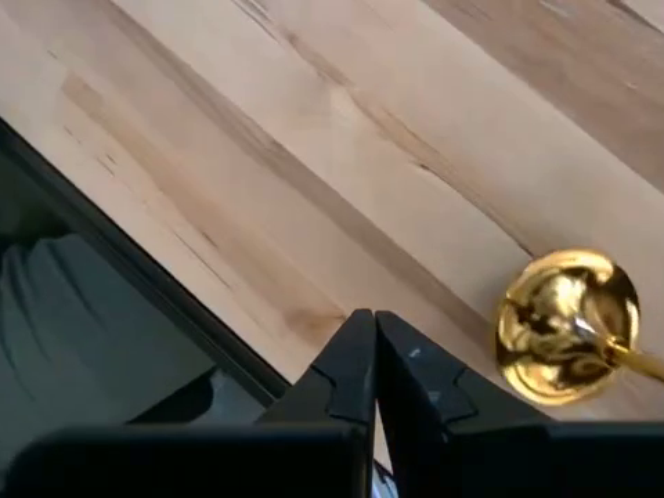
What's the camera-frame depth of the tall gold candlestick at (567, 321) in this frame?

18.5 centimeters

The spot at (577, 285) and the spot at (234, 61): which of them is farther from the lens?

The spot at (234, 61)

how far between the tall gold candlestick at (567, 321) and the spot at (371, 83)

13.2 centimeters

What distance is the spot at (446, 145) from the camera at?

19.3 centimeters

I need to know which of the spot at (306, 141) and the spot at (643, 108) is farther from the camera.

The spot at (306, 141)

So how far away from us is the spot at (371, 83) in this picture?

19.8 centimeters

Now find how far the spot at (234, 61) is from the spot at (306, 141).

5.2 centimeters

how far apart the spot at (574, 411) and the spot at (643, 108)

12.8 centimeters

